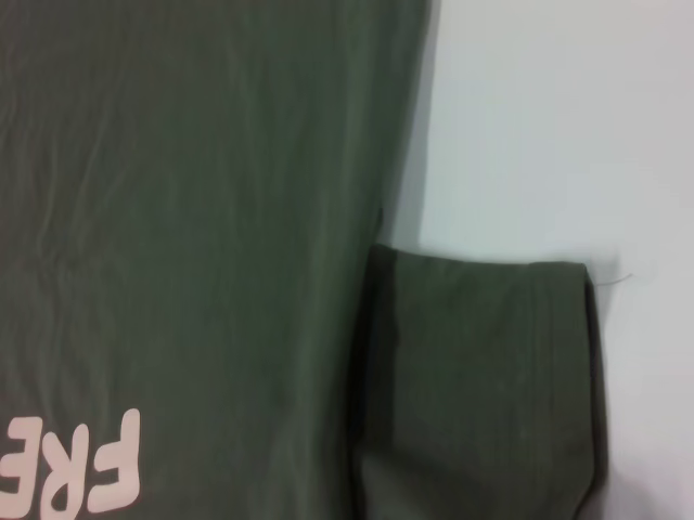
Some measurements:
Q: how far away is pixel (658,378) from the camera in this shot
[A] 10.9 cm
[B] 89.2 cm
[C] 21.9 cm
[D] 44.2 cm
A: C
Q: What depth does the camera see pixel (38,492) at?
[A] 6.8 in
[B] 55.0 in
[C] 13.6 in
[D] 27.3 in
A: C
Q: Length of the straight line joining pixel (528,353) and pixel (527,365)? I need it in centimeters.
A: 0.4 cm.
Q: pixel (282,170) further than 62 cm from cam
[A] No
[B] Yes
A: A
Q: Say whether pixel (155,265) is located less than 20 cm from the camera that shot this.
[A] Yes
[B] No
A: B
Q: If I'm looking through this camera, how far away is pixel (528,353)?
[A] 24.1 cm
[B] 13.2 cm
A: A
